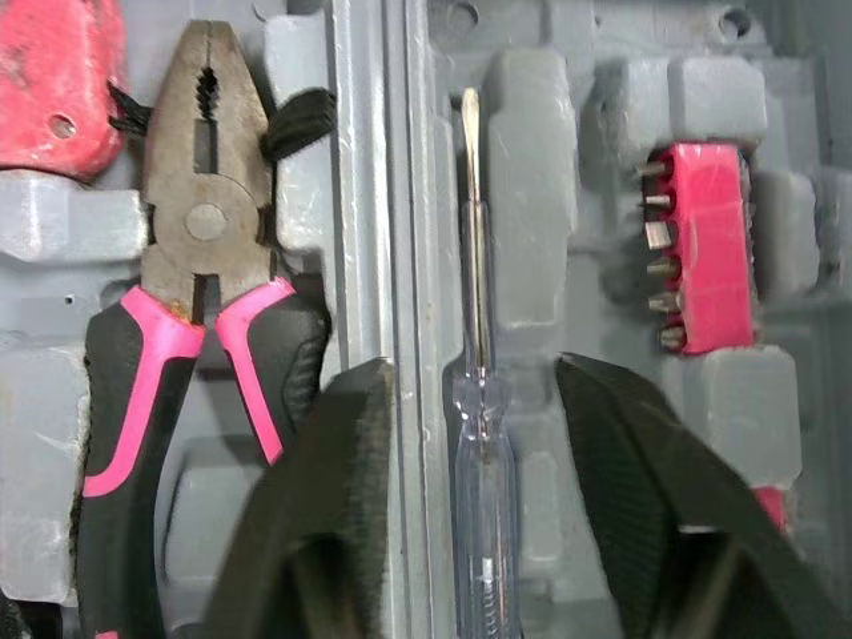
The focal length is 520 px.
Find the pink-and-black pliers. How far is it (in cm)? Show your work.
Position in the image: (208, 176)
Edges: (100, 314), (317, 379)
Apparent span = sqrt((317 - 100)**2 + (379 - 314)**2) = 227 px
Actual span ~ 4.6 cm
Distance = focal length * actual span / apparent span = 520 * 4.6 / 227 = 10.5 cm
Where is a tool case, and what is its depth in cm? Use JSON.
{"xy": [590, 85], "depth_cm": 12.3}
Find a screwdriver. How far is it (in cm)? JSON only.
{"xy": [486, 522], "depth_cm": 11.4}
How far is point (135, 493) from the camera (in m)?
0.10
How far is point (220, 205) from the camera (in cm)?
10.7
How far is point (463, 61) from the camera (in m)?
0.12
